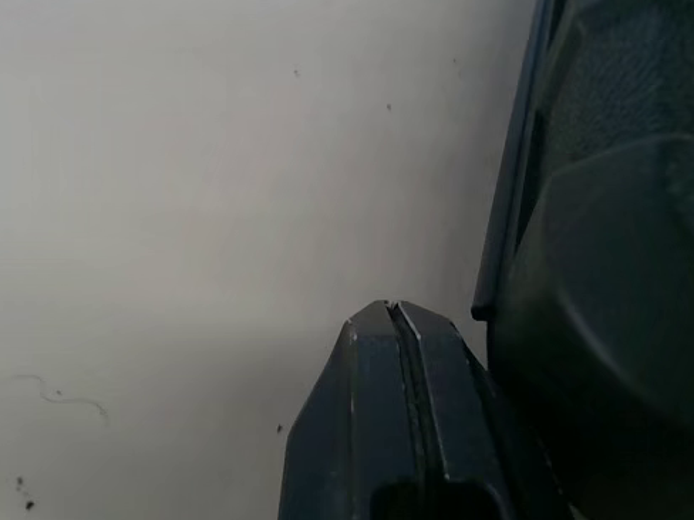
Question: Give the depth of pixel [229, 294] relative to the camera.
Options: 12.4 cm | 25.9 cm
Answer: 12.4 cm

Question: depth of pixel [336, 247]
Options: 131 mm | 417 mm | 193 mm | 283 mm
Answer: 131 mm

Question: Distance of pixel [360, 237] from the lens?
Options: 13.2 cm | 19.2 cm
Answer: 13.2 cm

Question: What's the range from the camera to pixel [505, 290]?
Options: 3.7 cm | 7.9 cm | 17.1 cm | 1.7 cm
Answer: 7.9 cm

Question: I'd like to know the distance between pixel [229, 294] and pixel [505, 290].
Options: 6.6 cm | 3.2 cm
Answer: 6.6 cm

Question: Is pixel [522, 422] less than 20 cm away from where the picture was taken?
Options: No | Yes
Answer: Yes

